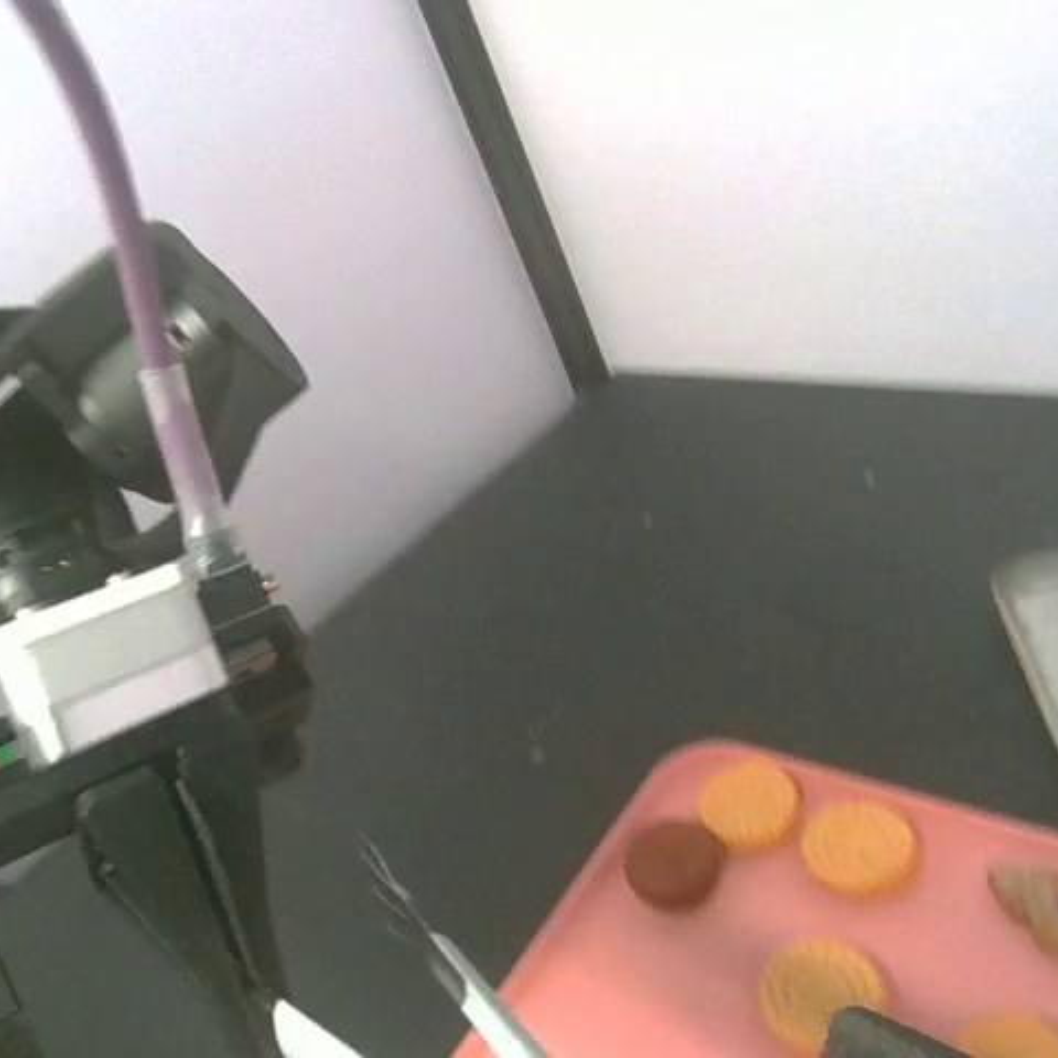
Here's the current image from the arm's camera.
Q1. How far back from the lens is the dark brown cookie? A rough figure will do. Say it as you would aloud.
A1. four hundred thirty-seven millimetres

Q2. Jaw opening for the dark brown cookie? A rough figure will do. Say it as you would aloud.
A2. forty-five millimetres

